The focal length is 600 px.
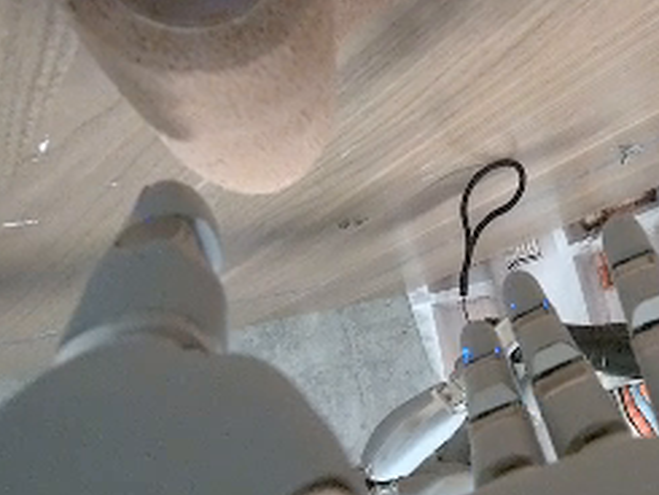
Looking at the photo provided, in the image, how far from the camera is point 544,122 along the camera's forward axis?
36.3cm

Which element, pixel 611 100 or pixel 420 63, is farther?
pixel 611 100

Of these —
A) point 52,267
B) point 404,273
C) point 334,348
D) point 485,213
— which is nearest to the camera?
point 52,267

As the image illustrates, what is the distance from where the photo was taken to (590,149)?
45.4 cm

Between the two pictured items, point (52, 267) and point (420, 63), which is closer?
point (420, 63)

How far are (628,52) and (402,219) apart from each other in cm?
26.8

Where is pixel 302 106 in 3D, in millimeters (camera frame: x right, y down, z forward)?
(-5, -31, 152)

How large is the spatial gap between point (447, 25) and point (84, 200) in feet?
0.631

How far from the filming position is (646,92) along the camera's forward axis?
350 millimetres

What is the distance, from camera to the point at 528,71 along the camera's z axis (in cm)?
28.6

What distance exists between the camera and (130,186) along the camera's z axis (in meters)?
0.325

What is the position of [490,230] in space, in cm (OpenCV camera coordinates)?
(19.3, -2.0, 69.6)

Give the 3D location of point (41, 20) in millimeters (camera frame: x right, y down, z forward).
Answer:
(-72, -55, 193)

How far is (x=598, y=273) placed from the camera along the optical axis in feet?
2.761

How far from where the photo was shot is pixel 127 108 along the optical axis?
249mm

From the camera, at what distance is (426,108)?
11.93 inches

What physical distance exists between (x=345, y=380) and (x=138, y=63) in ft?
3.105

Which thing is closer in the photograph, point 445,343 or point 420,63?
point 420,63

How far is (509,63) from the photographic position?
0.894 ft

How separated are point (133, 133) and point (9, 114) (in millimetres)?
42

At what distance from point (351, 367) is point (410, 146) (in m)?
0.740

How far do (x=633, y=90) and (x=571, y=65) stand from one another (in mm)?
81

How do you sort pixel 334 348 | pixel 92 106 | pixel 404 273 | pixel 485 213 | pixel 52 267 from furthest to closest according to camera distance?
pixel 334 348
pixel 404 273
pixel 485 213
pixel 52 267
pixel 92 106
